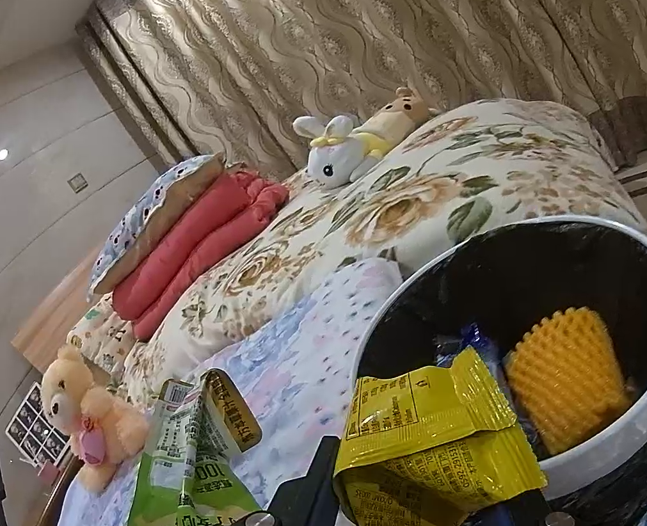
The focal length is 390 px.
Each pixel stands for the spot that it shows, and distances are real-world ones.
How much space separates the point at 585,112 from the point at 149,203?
1.47 m

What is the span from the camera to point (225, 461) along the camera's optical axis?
0.19 metres

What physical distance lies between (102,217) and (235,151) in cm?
72.1

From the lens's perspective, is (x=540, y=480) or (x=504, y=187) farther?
(x=504, y=187)

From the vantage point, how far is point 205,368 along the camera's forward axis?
60.2 centimetres

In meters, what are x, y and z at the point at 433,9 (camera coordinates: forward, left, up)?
(1.239, -0.342, 0.993)

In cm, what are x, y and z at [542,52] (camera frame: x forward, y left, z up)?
(109.0, -69.3, 79.1)

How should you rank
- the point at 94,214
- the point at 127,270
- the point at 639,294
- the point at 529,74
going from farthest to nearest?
the point at 94,214 > the point at 529,74 > the point at 127,270 > the point at 639,294

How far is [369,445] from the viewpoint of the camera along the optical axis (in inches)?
3.79

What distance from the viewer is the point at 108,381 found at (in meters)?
1.24

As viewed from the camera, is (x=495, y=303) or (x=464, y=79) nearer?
(x=495, y=303)

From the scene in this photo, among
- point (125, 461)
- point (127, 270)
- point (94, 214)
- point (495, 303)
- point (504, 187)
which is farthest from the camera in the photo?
point (94, 214)

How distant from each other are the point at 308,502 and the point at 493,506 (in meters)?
0.04

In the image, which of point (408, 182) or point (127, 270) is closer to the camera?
point (408, 182)

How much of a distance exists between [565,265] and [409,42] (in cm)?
133.5

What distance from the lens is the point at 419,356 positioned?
278 millimetres

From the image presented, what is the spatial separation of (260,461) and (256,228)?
795 millimetres

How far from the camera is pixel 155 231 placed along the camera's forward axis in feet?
3.50

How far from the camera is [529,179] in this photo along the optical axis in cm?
42.0

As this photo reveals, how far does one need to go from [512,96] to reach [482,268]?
50.08 inches

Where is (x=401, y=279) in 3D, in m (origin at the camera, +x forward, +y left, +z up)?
(0.466, -0.093, -0.019)

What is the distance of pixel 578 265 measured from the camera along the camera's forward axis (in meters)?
0.24

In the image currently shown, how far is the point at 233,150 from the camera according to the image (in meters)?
1.81
